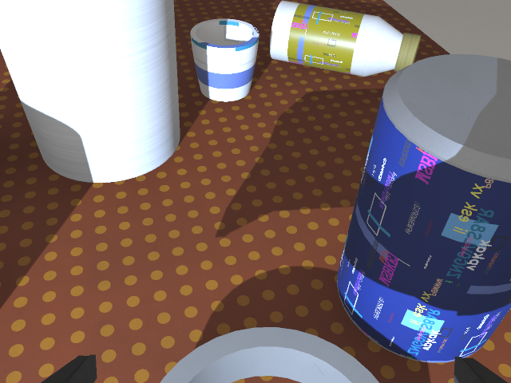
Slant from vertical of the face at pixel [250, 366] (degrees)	0
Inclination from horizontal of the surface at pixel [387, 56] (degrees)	82
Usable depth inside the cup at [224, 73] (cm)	4.1
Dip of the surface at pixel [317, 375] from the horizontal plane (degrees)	90
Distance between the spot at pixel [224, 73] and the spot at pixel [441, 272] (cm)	22.1
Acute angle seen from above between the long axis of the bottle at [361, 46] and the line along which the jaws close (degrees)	18
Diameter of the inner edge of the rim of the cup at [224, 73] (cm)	4.1
